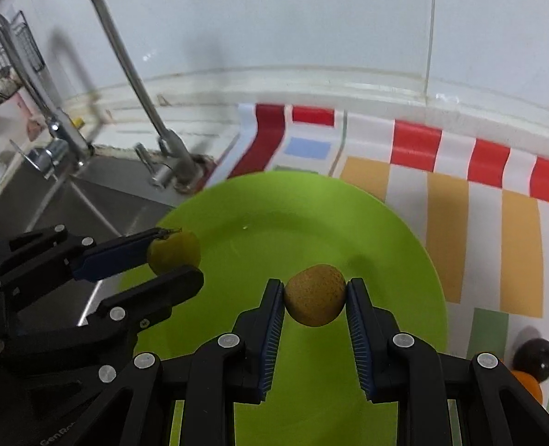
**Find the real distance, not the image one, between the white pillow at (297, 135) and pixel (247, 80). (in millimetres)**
no white pillow in view

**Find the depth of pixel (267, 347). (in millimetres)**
about 81 millimetres

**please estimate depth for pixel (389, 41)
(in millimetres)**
about 177 millimetres

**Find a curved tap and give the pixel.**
(168, 165)

